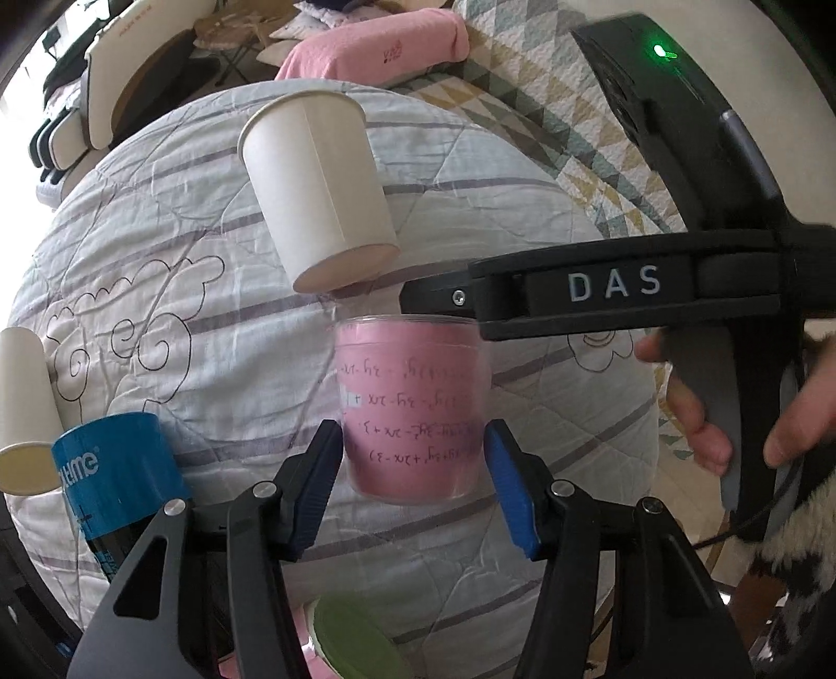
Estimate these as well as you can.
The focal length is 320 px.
> How wide must the gripper open to fit around the pink cup @ (413, 378)? Roughly is fine.
5cm
> Estimate the distance between the camera and the white paper cup @ (306, 152). Roughly is fine.
12cm
